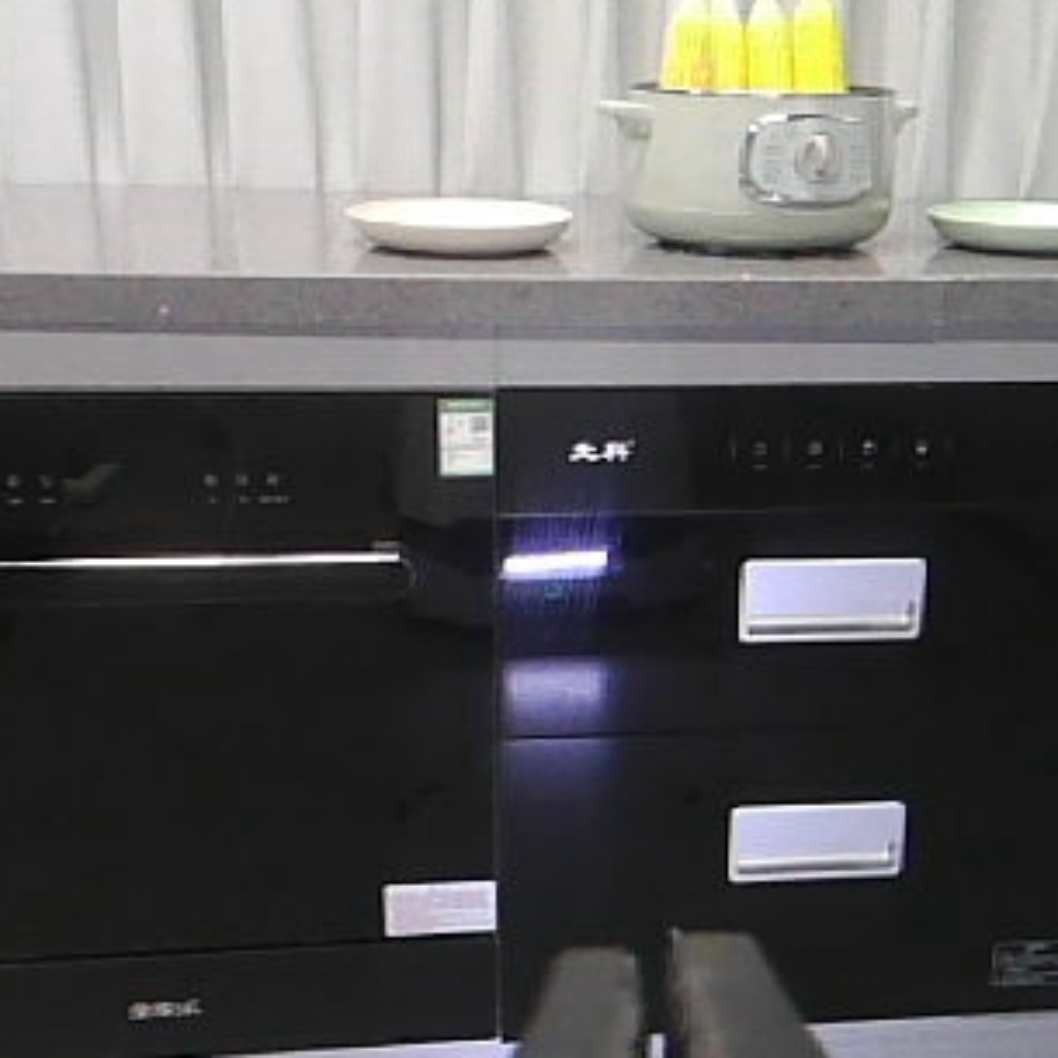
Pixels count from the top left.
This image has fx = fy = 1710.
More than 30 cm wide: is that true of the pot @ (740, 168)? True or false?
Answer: False.
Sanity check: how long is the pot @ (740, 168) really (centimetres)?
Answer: Roughly 22.3 cm.
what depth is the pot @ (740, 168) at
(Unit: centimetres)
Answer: Roughly 144.4 cm.
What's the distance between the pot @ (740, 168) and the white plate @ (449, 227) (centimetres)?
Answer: Roughly 24.9 cm.
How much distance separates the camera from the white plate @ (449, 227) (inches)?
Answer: Roughly 55.9 in.
